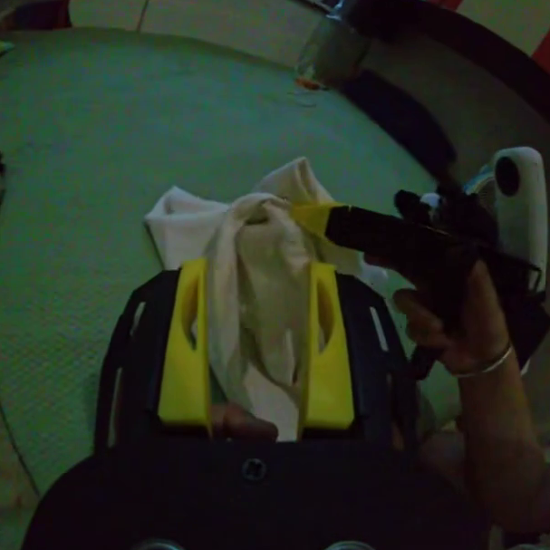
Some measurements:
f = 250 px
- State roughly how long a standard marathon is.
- About 42 kilometres
- How far from the camera would you say the point at (104, 188) is in cm?
- 40.6 cm
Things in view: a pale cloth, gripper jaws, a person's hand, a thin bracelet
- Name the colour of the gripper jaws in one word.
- Yellow
- Camera-to-green textured sheet at (120, 105) range in cm?
- 56.6 cm
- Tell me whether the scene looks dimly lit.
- Yes, it's dim.
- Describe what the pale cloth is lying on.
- The pale cloth is lying on a green textured surface.
- how far is the green textured sheet at (120, 105) from the point at (120, 294) in real life
Use cm.
- 61.5 cm
